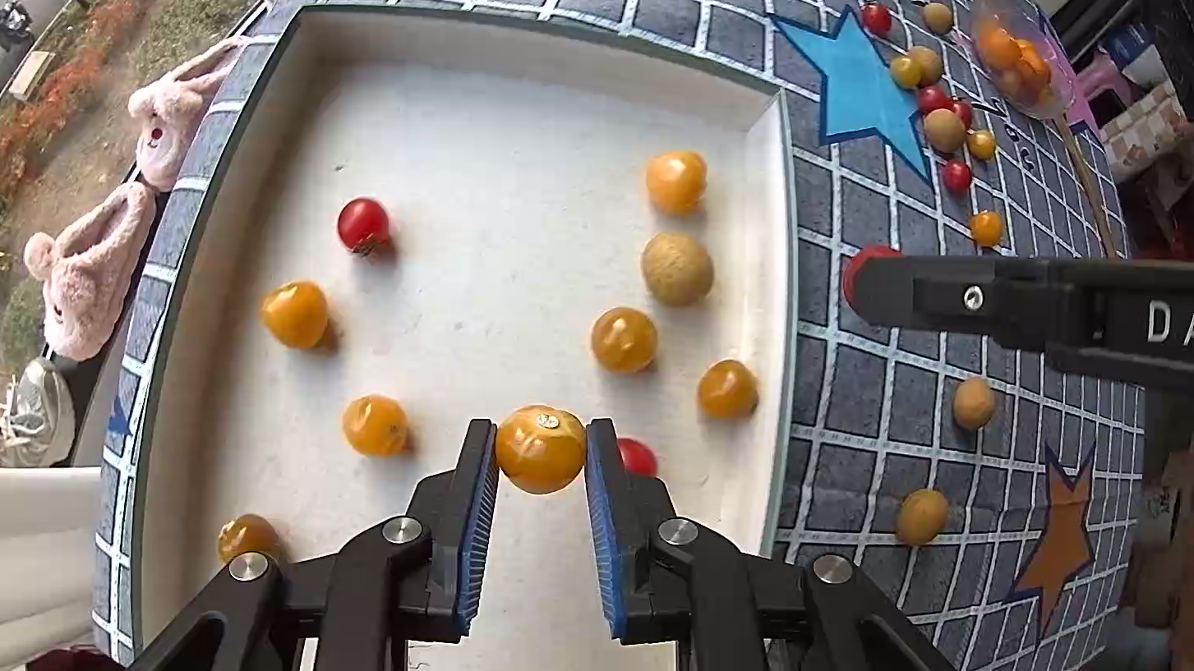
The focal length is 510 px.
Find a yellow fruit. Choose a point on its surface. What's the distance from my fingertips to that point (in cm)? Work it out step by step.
Where the fingertips would meet: pixel (541, 436), depth ≈ 13.1 cm
Yellow fruit: pixel (625, 337), depth ≈ 16.7 cm
Forward = object depth - fingertip depth = 16.7 - 13.1 = 3.6 cm
Right of the fingertips ≈ 2.8 cm
Down from the fingertips ≈ -2.4 cm
Straight-line distance = √(forward² + right² + down²) = √(3.6² + 2.8² + (-2.4)²) = 5.2 cm
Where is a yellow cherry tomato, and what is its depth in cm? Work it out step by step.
Position in the image: (538, 441)
Opposite edges: (540, 405), (540, 494)
Size in pixels = 494 - 405 = 89 px
Real size ≈ 2.1 cm
Distance = focal length × real size / size in pixels = 510 × 2.1 / 89 = 12.0 cm
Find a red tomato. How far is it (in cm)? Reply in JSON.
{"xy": [361, 227], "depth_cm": 17.1}
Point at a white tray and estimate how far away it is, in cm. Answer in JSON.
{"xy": [502, 141], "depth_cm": 20.2}
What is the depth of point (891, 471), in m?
0.184
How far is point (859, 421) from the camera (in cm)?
19.0
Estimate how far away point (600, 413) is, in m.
0.178
